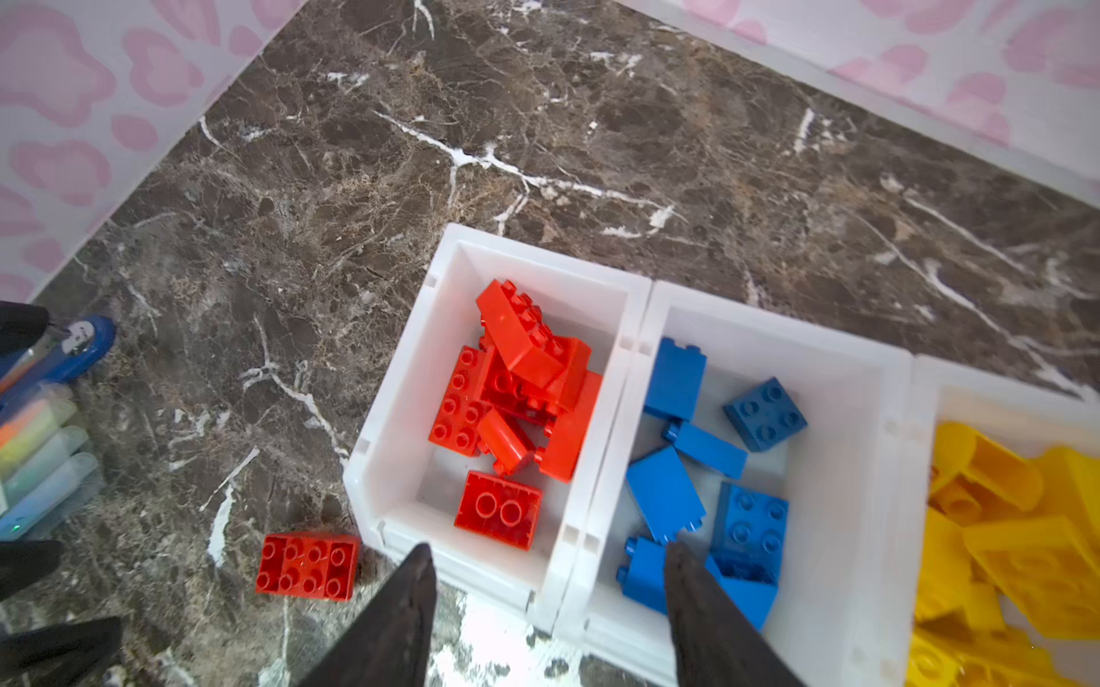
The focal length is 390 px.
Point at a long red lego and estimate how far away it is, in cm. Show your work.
Location: (311, 561)
Edges: (261, 559), (356, 569)
Size in the image = √((356 − 261)² + (569 − 559)²) = 96 px
Real size ≈ 6.3 cm
Distance = focal length × real size ÷ size in the image = 390 × 6.3 ÷ 96 = 25.6 cm
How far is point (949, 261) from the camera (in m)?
0.26
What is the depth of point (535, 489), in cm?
23.9
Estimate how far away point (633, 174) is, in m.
0.31
